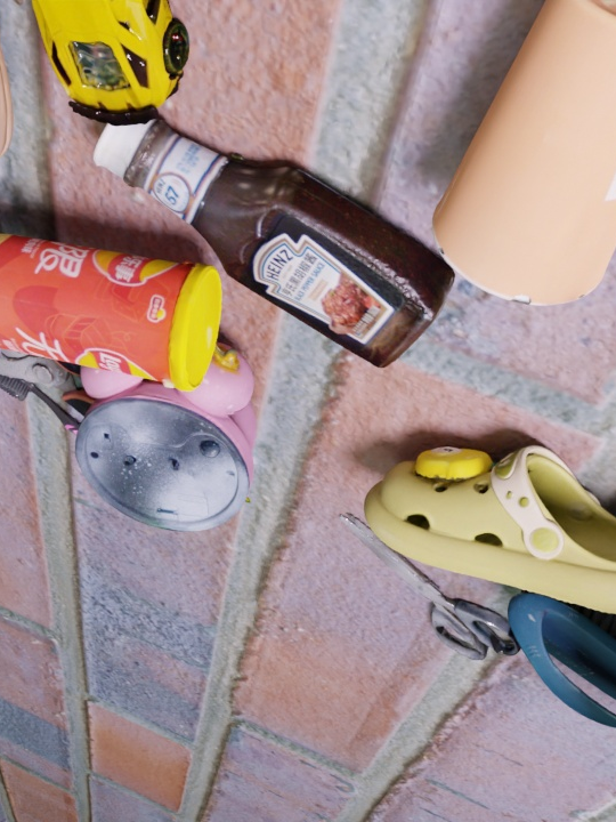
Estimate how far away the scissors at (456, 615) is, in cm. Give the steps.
Opposite edges: (343, 521), (514, 638)
Actual span across the view ≈ 15.5 cm
Apparent span = √((514 − 343)² + (638 − 521)²) = 207 px
Focal length ≈ 1050 px
Depth = focal length × actual span / apparent span = 1050 × 15.5 / 207 = 78.6 cm
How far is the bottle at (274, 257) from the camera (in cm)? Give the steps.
Opposite edges: (110, 125), (431, 324)
Actual span across the view ≈ 20.0 cm
Apparent span = √((431 − 110)² + (324 − 125)²) = 378 px
Depth = focal length × actual span / apparent span = 1050 × 20.0 / 378 = 55.6 cm
